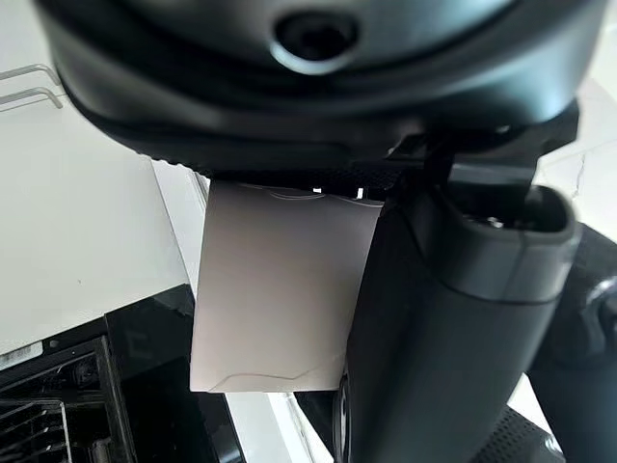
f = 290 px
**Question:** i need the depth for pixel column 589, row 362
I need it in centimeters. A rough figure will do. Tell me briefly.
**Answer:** Pixel column 589, row 362 is at a depth of 7 centimeters.

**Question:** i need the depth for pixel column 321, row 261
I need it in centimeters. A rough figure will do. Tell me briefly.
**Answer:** Pixel column 321, row 261 is at a depth of 9 centimeters.

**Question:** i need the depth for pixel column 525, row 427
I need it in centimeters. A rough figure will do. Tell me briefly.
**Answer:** Pixel column 525, row 427 is at a depth of 9 centimeters.

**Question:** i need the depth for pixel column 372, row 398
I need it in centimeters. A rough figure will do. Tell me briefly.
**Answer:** Pixel column 372, row 398 is at a depth of 7 centimeters.

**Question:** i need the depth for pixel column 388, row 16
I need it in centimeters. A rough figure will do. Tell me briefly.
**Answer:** Pixel column 388, row 16 is at a depth of 4 centimeters.

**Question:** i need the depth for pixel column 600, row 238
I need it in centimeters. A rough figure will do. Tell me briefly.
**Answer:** Pixel column 600, row 238 is at a depth of 7 centimeters.

